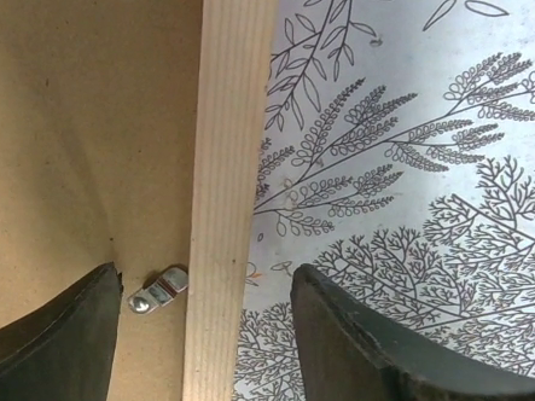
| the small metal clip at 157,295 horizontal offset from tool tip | left by 1.4 centimetres |
